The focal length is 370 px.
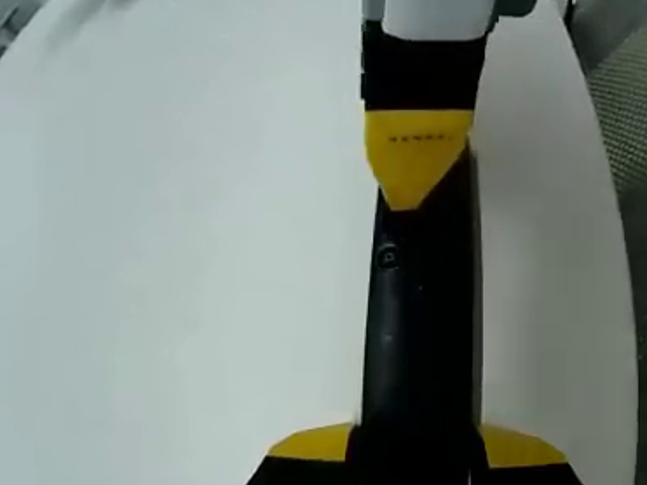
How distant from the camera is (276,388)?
0.461 feet

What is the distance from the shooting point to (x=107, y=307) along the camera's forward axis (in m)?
0.176

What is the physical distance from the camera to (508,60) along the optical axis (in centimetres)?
17.2

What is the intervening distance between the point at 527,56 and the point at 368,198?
5.12 inches

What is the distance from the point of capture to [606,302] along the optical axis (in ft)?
0.383

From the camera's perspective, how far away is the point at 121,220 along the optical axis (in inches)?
7.67

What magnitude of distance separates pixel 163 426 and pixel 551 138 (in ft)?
0.758

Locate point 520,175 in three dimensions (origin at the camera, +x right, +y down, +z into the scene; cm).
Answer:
(8.7, -3.1, 14.6)

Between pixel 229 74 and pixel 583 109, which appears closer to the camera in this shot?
pixel 583 109

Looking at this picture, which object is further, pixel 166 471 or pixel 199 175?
pixel 199 175

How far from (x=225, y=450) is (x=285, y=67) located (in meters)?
0.204

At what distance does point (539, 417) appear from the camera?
110 millimetres

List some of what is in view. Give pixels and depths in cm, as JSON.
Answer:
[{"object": "white table", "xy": [140, 283], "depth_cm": 17.5}, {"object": "long black remote control", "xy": [415, 318], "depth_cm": 11.5}]

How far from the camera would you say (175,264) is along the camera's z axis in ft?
0.570

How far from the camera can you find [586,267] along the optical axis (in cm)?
12.4

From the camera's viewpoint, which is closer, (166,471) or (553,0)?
(166,471)

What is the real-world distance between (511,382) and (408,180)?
0.281ft

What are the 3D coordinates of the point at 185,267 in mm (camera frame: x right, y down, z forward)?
(-68, 12, 171)
